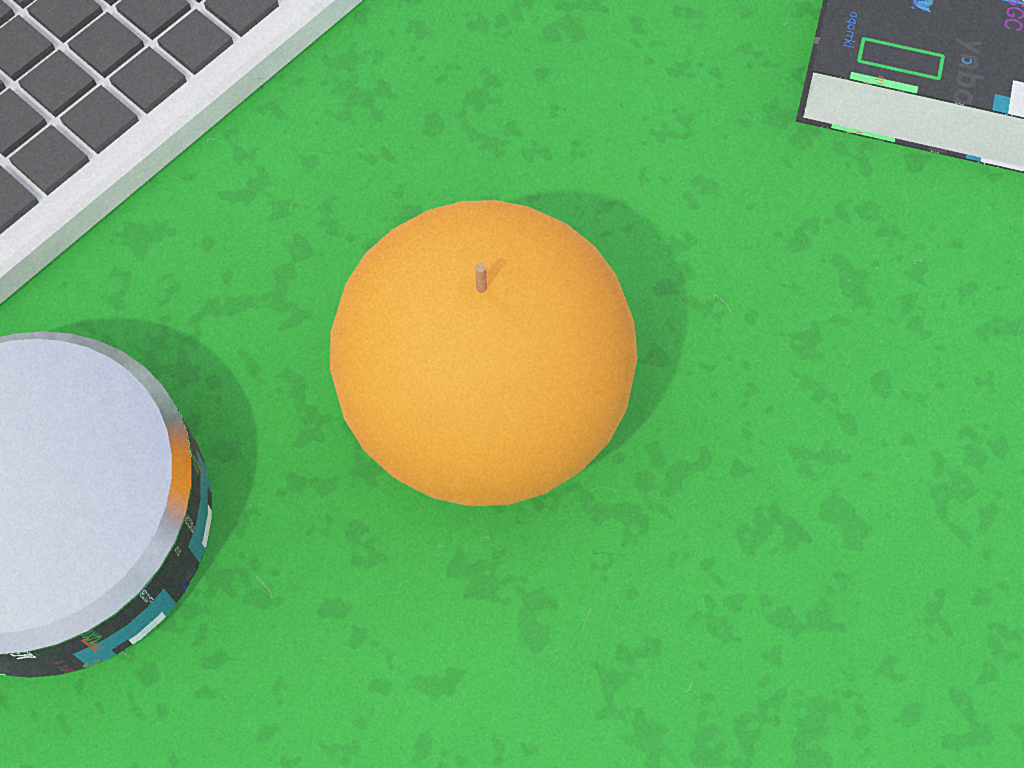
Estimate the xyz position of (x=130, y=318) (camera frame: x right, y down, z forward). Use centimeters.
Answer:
(-11.0, -1.9, 39.9)

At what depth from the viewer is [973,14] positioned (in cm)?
41.2

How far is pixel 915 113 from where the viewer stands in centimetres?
41.1

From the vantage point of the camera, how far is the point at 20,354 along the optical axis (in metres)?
0.356

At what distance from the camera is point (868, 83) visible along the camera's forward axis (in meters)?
0.402

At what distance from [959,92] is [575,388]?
6.34 inches

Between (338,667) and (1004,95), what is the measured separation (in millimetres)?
247

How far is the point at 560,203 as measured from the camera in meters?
0.415

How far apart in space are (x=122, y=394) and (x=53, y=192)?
0.270 ft

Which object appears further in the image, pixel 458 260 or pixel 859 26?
pixel 859 26

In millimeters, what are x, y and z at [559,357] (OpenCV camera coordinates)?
(11, -6, 322)

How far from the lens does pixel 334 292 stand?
40.3 centimetres

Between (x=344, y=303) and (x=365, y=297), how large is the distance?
11 millimetres

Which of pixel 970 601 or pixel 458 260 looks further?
pixel 970 601

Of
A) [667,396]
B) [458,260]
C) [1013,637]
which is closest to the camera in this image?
[458,260]

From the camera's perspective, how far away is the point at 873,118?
16.47 inches

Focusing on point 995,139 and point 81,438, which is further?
point 995,139

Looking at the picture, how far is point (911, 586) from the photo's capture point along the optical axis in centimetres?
36.9

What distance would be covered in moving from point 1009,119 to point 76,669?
300 millimetres

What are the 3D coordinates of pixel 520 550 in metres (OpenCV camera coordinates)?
(0.002, 0.045, 0.372)

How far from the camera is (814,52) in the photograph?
1.433 ft

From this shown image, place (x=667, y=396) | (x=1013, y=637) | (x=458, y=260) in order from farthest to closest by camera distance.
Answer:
(x=667, y=396)
(x=1013, y=637)
(x=458, y=260)

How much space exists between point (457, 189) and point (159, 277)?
0.300 feet
